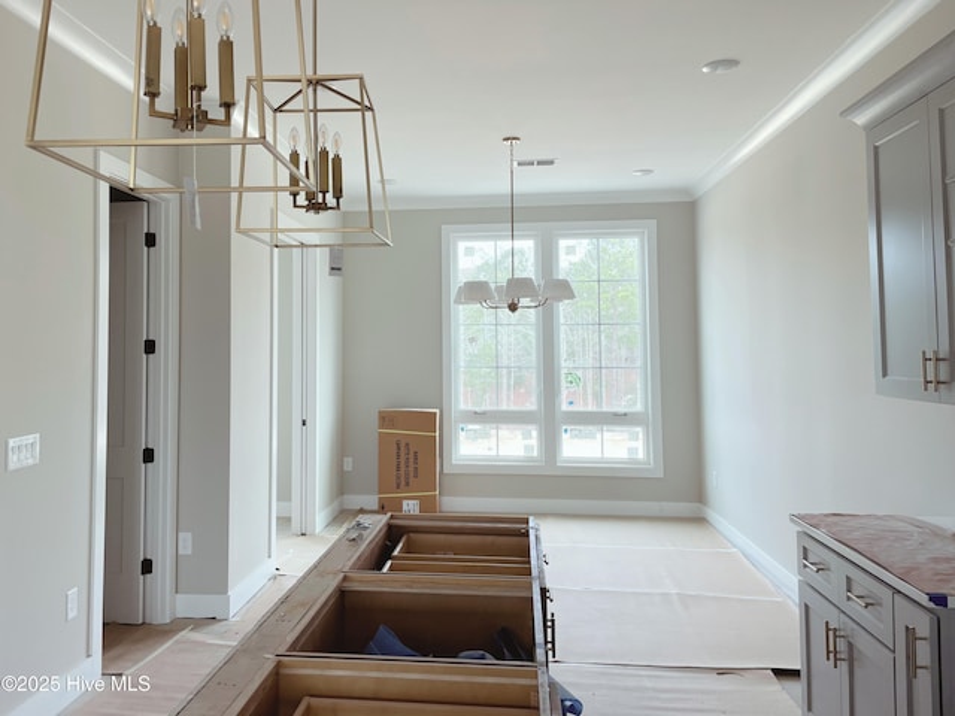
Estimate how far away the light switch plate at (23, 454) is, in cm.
223.6
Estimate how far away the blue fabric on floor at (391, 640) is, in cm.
144.2
